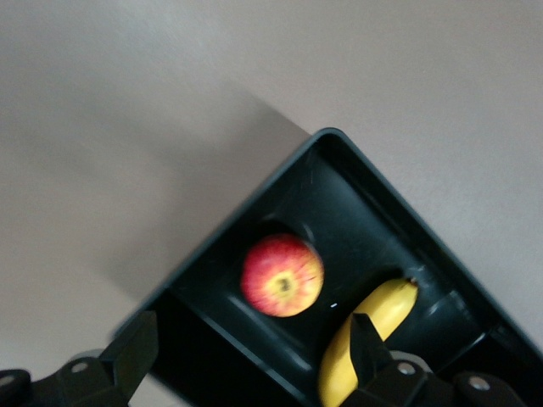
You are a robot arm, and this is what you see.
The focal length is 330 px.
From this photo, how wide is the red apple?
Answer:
7.0cm
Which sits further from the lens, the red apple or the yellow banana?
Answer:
the yellow banana
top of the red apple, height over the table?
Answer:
7.0cm
